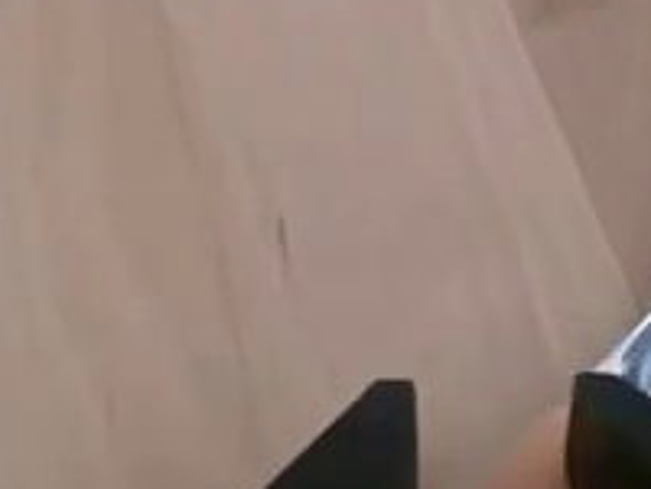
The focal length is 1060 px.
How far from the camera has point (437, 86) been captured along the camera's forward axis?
0.134 m

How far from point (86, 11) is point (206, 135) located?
0.027m

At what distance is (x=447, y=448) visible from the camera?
0.382 feet

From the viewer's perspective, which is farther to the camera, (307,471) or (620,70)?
(620,70)

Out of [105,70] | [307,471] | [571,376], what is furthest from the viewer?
[105,70]

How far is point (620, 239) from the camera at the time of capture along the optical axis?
0.122m

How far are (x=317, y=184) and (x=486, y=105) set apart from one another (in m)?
0.023

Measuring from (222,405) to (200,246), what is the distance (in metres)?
0.020

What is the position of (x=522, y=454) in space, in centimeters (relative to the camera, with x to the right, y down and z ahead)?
(2.2, 2.3, 11.5)

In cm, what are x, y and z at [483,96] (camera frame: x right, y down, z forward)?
(2.0, -1.9, 13.3)

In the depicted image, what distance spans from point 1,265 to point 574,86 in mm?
75

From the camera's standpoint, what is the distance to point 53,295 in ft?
0.433

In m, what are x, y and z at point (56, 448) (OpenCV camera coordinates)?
(-0.031, 0.023, 0.124)

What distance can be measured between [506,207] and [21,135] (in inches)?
2.51

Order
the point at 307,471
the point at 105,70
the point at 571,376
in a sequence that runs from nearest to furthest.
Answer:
the point at 307,471 < the point at 571,376 < the point at 105,70

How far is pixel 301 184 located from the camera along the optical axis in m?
0.132

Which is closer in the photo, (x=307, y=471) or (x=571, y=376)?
(x=307, y=471)

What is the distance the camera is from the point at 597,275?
0.398 ft

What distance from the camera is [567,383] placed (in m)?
0.117

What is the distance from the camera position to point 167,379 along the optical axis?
125mm

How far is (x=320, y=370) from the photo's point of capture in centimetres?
12.2

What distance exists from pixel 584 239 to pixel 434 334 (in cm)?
2.1
